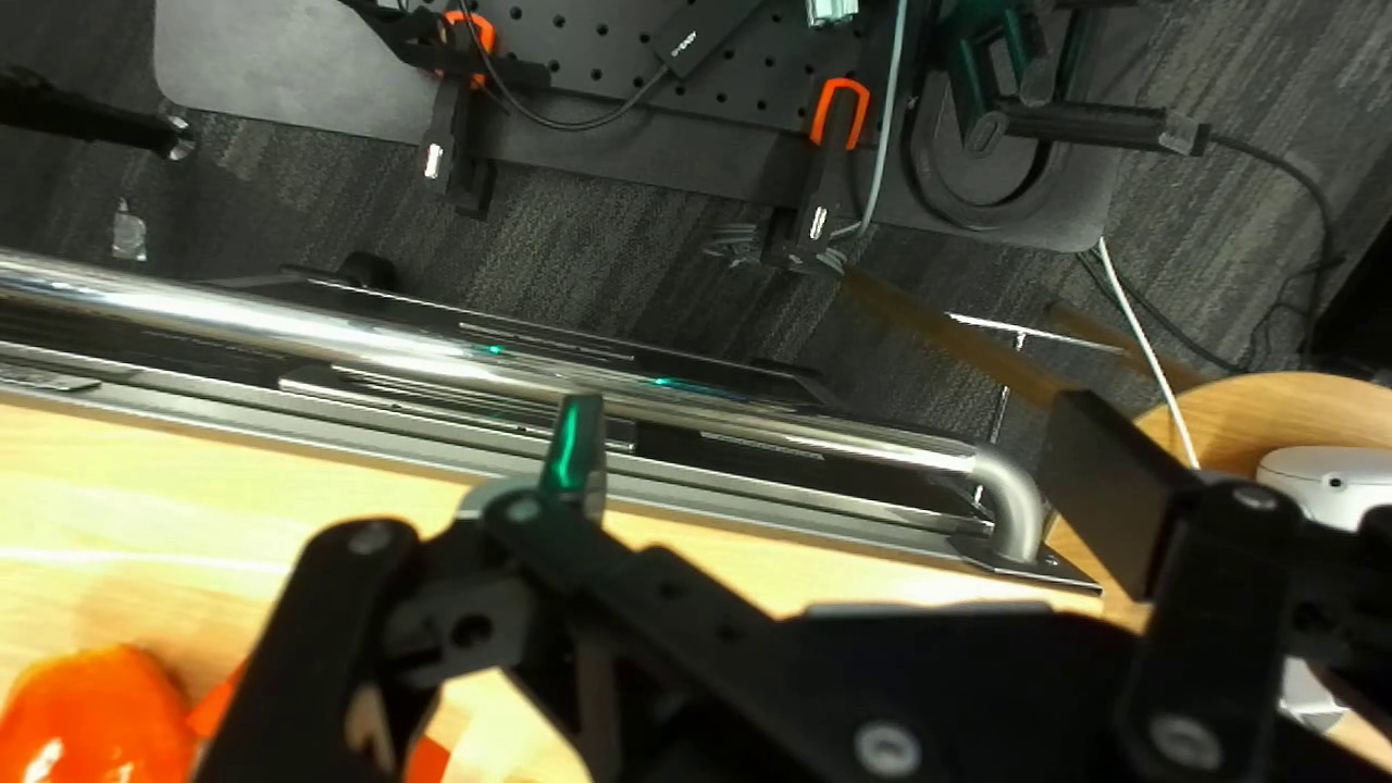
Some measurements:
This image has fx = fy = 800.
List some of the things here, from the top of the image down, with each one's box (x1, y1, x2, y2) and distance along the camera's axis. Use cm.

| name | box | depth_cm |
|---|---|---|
| silver metal handle | [0, 249, 1044, 562] | 38.8 |
| white plastic device | [1256, 446, 1392, 732] | 45.5 |
| orange plastic object | [0, 646, 197, 783] | 34.0 |

